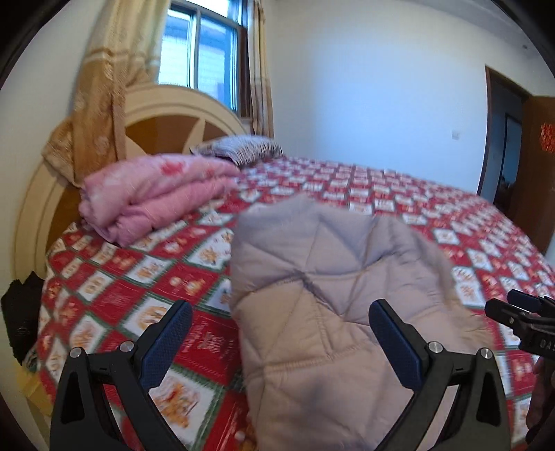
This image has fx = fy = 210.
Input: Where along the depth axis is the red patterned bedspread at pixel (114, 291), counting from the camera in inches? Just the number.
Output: 11.5
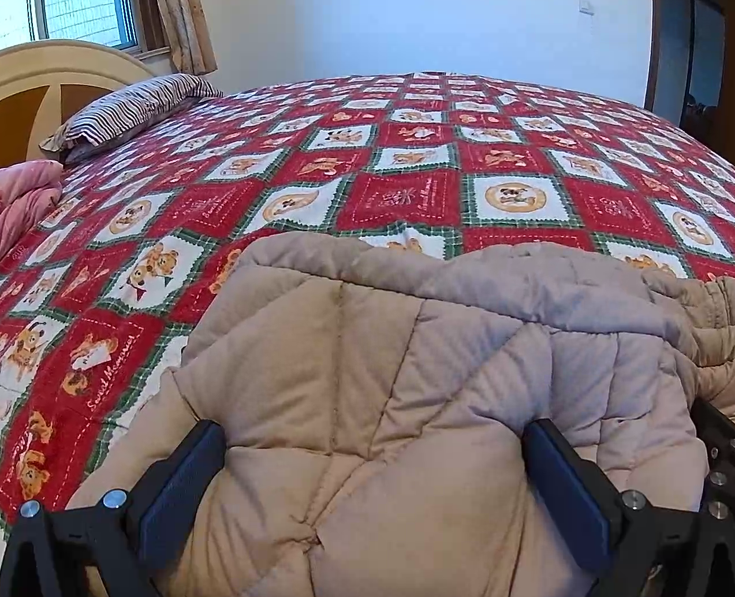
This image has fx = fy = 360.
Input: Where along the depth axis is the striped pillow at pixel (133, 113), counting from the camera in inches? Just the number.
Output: 30.9
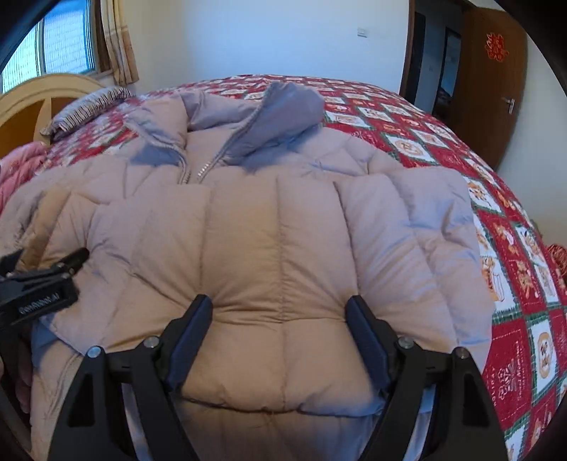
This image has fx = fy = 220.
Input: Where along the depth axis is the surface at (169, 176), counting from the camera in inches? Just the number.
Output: 7.4
